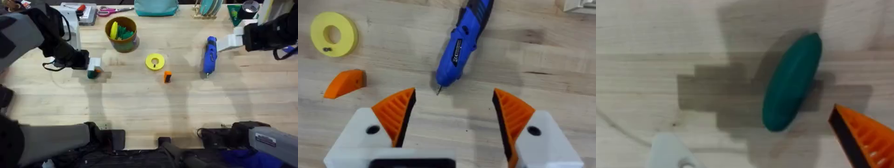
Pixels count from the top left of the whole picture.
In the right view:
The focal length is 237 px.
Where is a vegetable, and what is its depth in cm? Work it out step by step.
Location: (792, 81)
Endpoints: (767, 128), (816, 32)
Size in the image = √((816 - 767)² + (128 - 32)²) = 108 px
Real size ≈ 8.9 cm
Distance from the camera = focal length · real size / size in the image = 237 · 8.9 / 108 = 19.5 cm
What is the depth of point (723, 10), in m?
0.19
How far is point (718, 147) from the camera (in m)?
0.25
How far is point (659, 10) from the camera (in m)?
0.20
